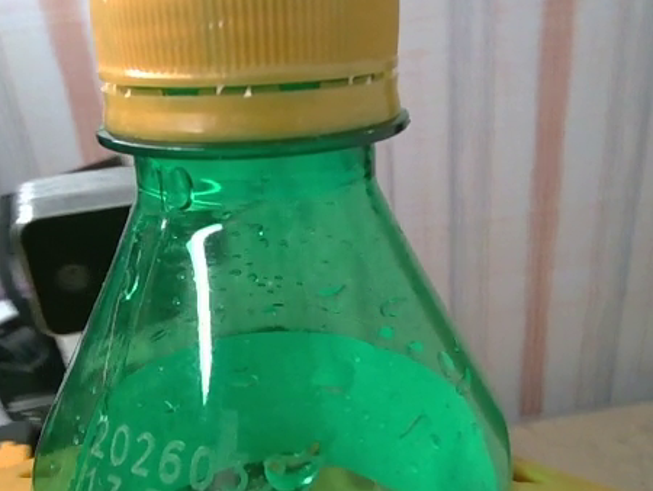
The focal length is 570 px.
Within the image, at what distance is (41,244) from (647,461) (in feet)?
2.535

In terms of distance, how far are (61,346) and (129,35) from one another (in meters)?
0.263

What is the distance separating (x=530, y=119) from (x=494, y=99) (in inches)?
2.08

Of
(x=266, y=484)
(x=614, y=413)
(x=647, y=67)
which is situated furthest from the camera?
(x=614, y=413)

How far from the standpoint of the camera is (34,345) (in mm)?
284

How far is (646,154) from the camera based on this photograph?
731 millimetres

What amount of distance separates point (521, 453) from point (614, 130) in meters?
0.413

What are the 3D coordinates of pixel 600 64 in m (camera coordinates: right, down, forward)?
(0.309, -0.205, 0.680)

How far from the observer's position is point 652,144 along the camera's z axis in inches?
28.57

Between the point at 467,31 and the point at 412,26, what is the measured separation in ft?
0.203

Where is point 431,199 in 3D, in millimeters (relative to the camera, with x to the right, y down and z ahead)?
(126, -55, 711)

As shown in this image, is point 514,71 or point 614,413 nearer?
point 514,71

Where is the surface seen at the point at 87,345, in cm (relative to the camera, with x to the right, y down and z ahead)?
(-2.7, 1.1, 6.3)

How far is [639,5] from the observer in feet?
2.167

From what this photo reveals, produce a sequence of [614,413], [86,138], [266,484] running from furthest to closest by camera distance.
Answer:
[614,413]
[86,138]
[266,484]

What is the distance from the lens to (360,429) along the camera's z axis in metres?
0.054

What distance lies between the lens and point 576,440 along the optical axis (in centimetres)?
74.5

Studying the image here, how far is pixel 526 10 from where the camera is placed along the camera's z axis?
2.116 ft

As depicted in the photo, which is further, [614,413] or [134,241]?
[614,413]

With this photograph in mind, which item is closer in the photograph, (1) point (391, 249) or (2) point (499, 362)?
(1) point (391, 249)

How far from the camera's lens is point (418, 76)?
653mm

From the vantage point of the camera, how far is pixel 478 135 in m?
0.690
